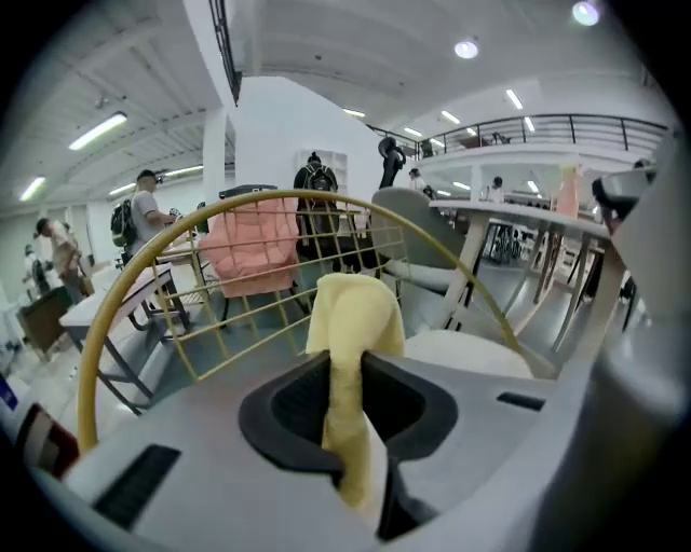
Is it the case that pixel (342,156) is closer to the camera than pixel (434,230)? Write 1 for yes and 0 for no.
0
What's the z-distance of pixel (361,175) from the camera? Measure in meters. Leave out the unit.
3.14
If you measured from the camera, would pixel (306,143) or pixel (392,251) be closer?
pixel (392,251)
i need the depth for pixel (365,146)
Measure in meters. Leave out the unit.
3.02
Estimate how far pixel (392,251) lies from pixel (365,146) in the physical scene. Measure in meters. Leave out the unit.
3.61
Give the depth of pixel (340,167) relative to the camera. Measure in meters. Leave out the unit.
2.89
